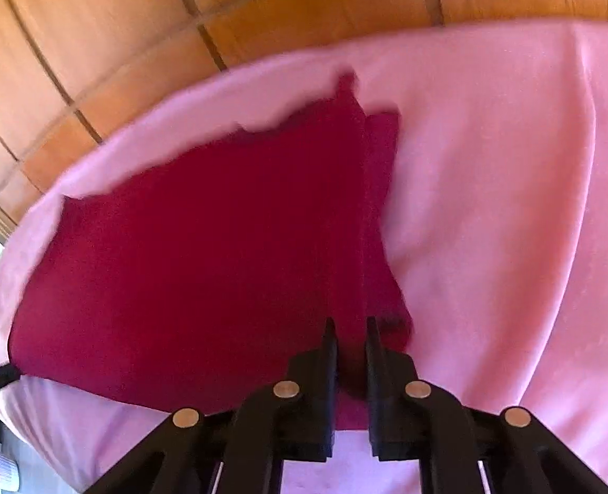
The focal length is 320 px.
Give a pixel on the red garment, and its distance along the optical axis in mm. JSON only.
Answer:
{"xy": [215, 264], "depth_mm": 168}

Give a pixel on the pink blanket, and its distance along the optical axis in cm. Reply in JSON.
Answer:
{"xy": [557, 211], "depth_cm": 15.1}

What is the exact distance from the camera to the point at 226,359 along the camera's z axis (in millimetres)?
140

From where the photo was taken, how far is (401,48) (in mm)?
338

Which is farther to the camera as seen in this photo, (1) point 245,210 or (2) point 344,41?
(2) point 344,41

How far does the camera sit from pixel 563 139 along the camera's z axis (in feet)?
0.575

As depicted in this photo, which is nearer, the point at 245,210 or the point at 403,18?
the point at 245,210

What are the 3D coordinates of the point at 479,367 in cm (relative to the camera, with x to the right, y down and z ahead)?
(8.1, 5.8, 12.8)

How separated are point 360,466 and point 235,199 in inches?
6.25

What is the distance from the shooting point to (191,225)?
0.191 meters

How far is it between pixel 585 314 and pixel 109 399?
27.1 cm

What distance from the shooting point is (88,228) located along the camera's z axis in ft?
0.856

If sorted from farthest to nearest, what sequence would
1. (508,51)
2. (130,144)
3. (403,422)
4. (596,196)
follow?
1. (130,144)
2. (508,51)
3. (596,196)
4. (403,422)

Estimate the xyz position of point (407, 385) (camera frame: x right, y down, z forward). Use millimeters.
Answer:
(25, 34, 71)

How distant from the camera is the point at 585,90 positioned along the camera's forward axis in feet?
0.587

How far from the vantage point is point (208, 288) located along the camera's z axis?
0.534ft

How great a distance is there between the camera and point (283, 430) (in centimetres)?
6.6

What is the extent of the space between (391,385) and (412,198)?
0.513ft

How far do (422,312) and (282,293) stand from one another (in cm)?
7.3
